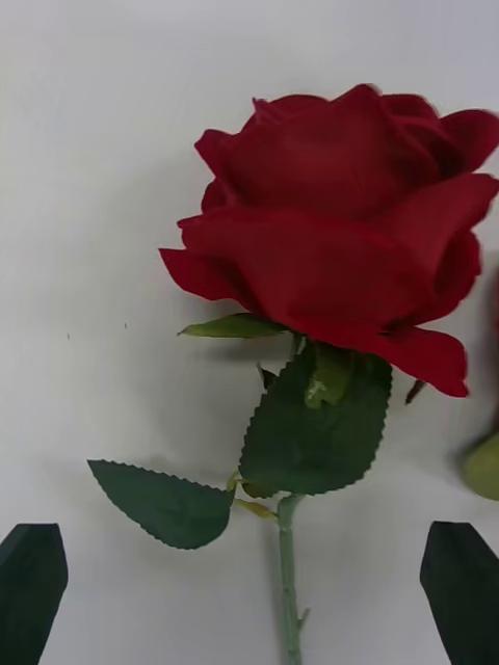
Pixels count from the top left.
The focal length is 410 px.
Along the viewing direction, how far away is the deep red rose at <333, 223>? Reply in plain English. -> Around 78 millimeters.
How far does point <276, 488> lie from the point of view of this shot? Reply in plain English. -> It's about 130 millimeters away.
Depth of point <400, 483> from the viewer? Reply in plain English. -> I'd estimate 180 millimeters.
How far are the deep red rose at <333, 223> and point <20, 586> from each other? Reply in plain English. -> approx 101 millimeters
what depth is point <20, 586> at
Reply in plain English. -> Close to 87 millimeters.
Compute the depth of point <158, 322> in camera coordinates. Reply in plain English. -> Looks like 147 millimeters.
